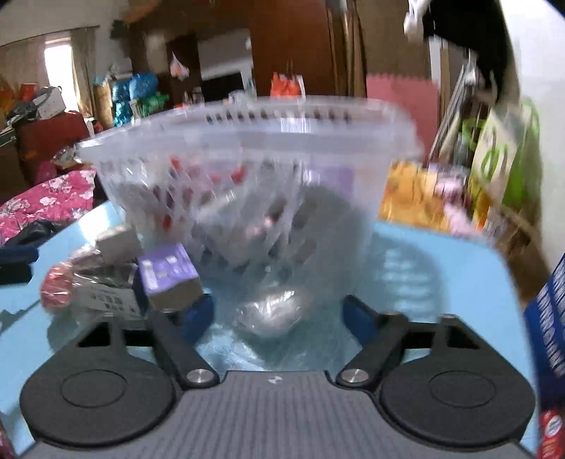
I want to know how far pixel (208, 61) is from the camera.
[A] 661 mm
[B] 2696 mm
[C] 328 mm
[D] 1335 mm

B

How far is pixel (183, 36) located from pixel (473, 77)?
[A] 2917 mm
[B] 10286 mm
[C] 5478 mm
[D] 19315 mm

A

depth of pixel (162, 263)
[A] 89 mm
[B] 49 mm
[C] 161 mm

C

Where along the depth axis is pixel (124, 239), counting from the camera?
[A] 175 mm
[B] 29 mm
[C] 96 mm
[D] 52 mm

A

I'd like the distance from the camera to pixel (473, 77).
[A] 446 mm
[B] 785 mm

B

Pixel (154, 280) — depth?
[A] 142 mm
[B] 210 mm
[C] 310 mm
[D] 458 mm

A

